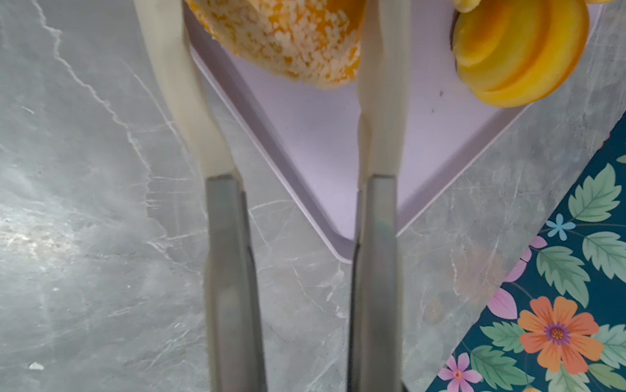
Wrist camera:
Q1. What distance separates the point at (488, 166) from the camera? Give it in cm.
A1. 28.9 centimeters, roughly.

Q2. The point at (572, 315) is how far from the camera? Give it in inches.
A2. The point at (572, 315) sits about 16.9 inches away.

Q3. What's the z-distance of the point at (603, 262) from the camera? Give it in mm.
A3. Estimated at 422 millimeters.

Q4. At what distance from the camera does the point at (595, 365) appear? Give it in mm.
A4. Roughly 401 millimeters.

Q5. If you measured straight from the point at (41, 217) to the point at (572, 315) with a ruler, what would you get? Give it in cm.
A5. Best guess: 55.5 centimeters.

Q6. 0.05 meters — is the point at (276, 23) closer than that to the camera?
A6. no

